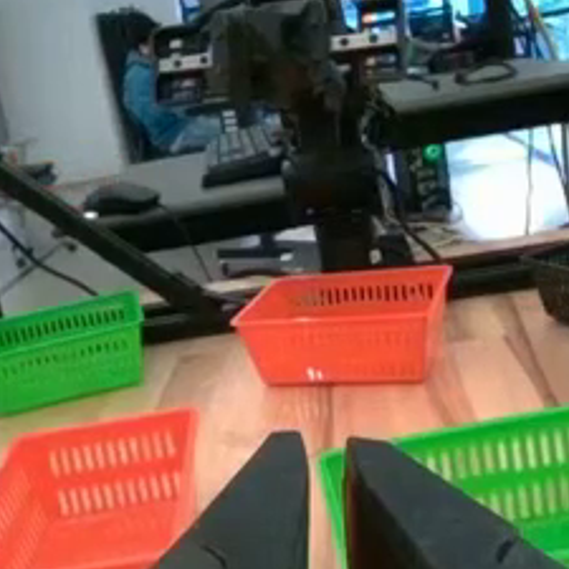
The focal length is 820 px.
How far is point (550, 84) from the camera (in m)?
1.06
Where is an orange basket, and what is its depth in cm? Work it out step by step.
Pixel: (342, 327)
Edge pixels: (236, 330), (441, 322)
Apparent span = sqrt((441 - 236)**2 + (330 - 322)**2) = 205 px
True span ~ 15.0 cm
Depth = focal length * true span / apparent span = 820 * 15.0 / 205 = 60.0 cm
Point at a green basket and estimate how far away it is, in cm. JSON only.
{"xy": [54, 355], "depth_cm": 66.8}
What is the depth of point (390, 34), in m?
0.57
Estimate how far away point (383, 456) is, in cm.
9.7
